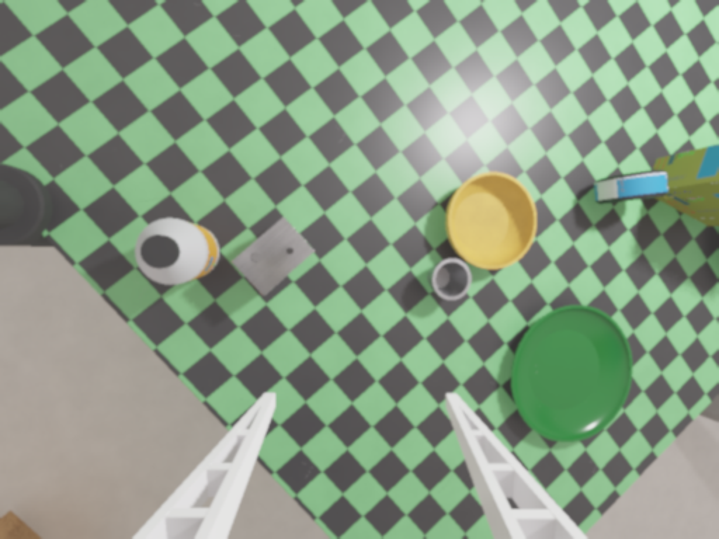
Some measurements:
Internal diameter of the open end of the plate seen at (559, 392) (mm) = 194
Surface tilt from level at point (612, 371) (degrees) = 23
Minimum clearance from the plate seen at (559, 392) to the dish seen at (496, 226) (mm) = 95
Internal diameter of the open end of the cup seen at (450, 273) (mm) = 46
